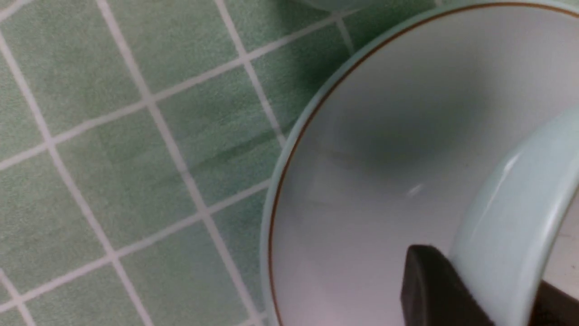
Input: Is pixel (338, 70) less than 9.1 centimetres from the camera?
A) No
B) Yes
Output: A
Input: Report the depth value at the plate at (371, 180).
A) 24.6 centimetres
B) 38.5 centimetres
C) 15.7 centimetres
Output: C
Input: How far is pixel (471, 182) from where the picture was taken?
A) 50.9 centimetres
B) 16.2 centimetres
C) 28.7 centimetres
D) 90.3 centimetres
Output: B
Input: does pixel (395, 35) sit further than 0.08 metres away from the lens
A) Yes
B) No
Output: A
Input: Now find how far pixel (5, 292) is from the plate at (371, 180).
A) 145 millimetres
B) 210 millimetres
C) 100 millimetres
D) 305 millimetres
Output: A
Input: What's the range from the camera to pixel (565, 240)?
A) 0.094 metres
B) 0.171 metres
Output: B
